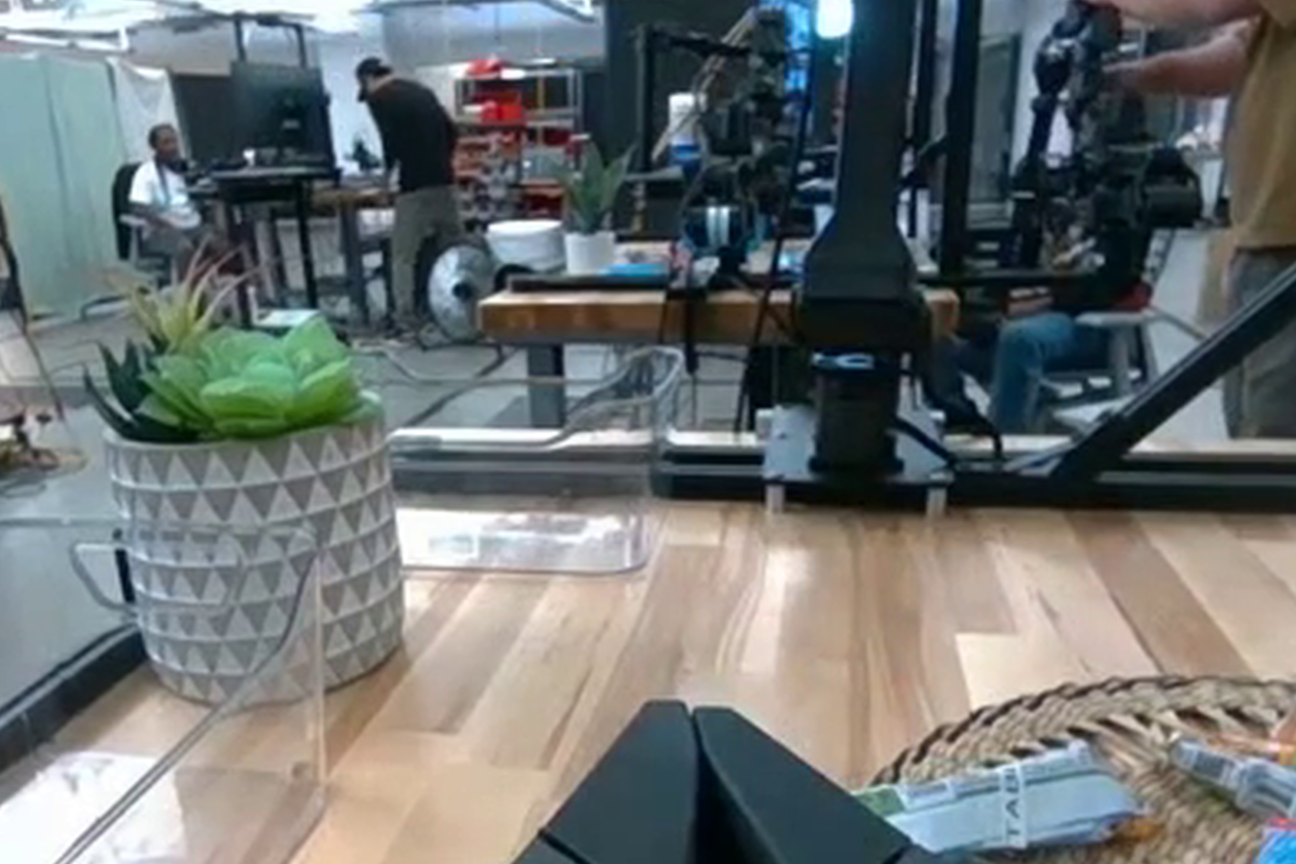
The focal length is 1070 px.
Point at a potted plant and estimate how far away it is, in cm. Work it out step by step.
Pixel: (245, 420)
Edge pixels: (121, 510), (385, 451)
Size in pixels = sqrt((385 - 121)^2 + (510 - 451)^2) = 271 px
Actual size: about 12.1 cm
Depth = focal length * actual size / size in pixels = 1070 * 12.1 / 271 = 47.8 cm
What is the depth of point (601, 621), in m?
0.58
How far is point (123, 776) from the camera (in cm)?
45.1
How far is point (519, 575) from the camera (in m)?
0.65
